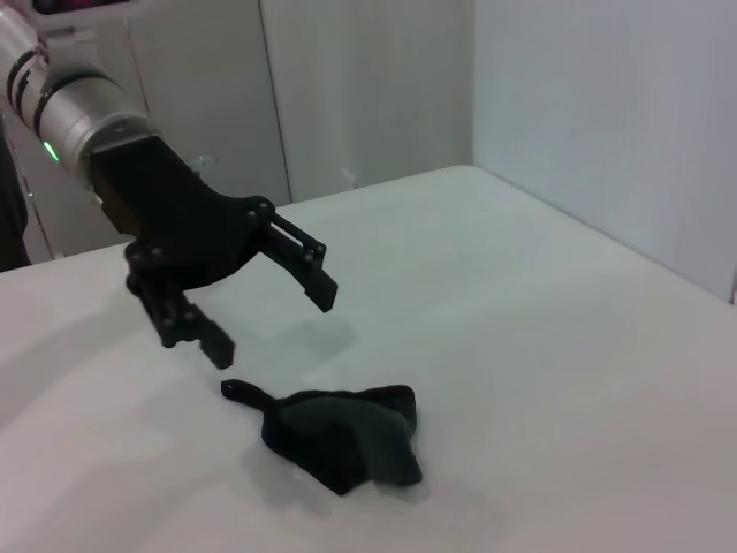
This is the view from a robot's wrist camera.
> how much further back is the spot at pixel (x=699, y=92) compared to the spot at pixel (x=289, y=446)
Give it in centimetres. Format: JSON
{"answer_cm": 10.2}
> Depth to the spot at pixel (x=309, y=89), please. Give it in centimetres. Format: JSON
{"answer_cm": 181.1}
> What is the depth value of the spot at pixel (x=121, y=318)? Give it in centimetres. Format: JSON
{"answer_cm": 59.8}
> the depth at the spot at pixel (x=291, y=257)? Give it in centimetres. Format: JSON
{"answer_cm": 42.0}
> Tell me: the spot at pixel (x=14, y=411) or the spot at pixel (x=392, y=206), which is nearer the camera? Format: JSON
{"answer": "spot at pixel (x=14, y=411)"}
> Determine the distance from the spot at pixel (x=699, y=92) to the spot at pixel (x=289, y=446). Give it in centimetres. Format: JSON
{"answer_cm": 40.1}
> Estimate the distance that separates the spot at pixel (x=392, y=206) and the spot at pixel (x=14, y=411). Give it in centimetres. Format: JSON
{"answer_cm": 42.0}
> Find the distance between the spot at pixel (x=309, y=89) and the spot at pixel (x=121, y=318). Give it in centimetres. Format: JSON
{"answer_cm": 132.2}
